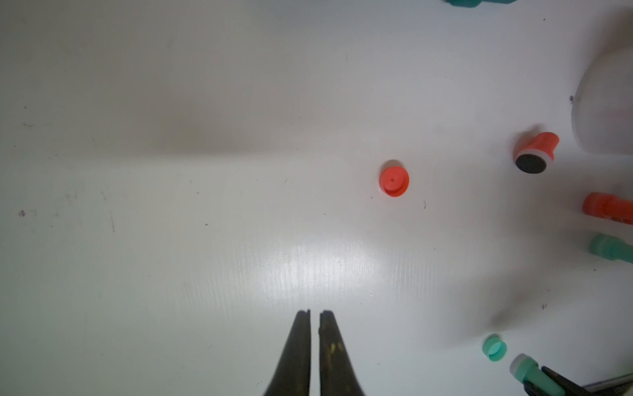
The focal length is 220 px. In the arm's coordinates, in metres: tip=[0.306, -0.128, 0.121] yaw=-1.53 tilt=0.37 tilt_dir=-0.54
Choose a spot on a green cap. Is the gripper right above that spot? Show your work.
Green cap: at (494, 347)
Where the gripper would land: (290, 237)
Gap right in the picture ≈ 0.241 m
Gap up in the picture ≈ -0.146 m
Picture right, in the arm's axes = (cos(yaw), sin(yaw)) = (cos(-1.53), sin(-1.53)) = (0.041, -0.999)
Picture up, in the arm's axes = (-sin(yaw), cos(yaw)) = (0.999, 0.041)
Move = gap right × picture right + gap up × picture up = 0.241 × (0.041, -0.999) + (-0.146) × (0.999, 0.041) = (-0.136, -0.247) m
Target = tip + move = (0.306, -0.128) + (-0.136, -0.247) = (0.170, -0.375) m
Length of the move = √((-0.136)² + (-0.247)²) = 0.282 m
Lined up (within 0.02 m)? 0.282 ≥ 0.02, so no
